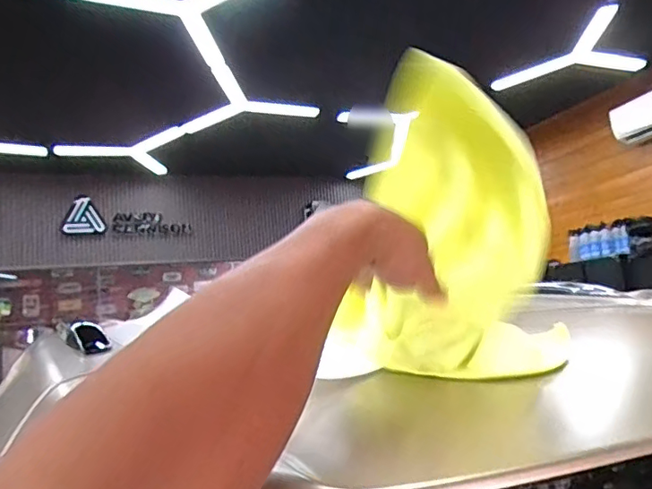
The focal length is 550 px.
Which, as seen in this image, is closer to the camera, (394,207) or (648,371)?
(394,207)

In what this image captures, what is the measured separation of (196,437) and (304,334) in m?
0.08

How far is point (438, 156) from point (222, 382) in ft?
1.21

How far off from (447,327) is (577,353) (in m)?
0.33

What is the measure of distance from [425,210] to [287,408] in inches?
12.97

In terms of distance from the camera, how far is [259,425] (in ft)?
0.80

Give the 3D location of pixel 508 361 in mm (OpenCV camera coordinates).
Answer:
(154, 99, 467)

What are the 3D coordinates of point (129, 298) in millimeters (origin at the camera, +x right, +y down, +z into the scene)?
(-140, 39, 394)

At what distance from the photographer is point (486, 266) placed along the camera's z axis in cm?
51.0

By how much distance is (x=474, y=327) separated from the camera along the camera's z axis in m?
0.50

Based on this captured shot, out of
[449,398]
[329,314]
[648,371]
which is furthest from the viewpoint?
[648,371]

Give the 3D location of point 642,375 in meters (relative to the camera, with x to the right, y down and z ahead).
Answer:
(0.397, 0.165, 0.692)

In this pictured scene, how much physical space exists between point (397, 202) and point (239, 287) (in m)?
0.29

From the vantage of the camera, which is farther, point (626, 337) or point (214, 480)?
point (626, 337)

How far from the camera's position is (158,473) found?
20.1 centimetres

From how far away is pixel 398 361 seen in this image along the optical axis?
1.717 feet

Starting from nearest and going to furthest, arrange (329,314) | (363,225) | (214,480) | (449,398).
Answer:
(214,480) < (329,314) < (363,225) < (449,398)

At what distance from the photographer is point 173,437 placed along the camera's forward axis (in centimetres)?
20.9

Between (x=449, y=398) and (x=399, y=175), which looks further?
(x=399, y=175)

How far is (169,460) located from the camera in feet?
0.68

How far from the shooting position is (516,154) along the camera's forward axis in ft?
1.64

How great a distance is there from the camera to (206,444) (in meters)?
0.22

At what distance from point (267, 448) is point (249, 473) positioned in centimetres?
1.4
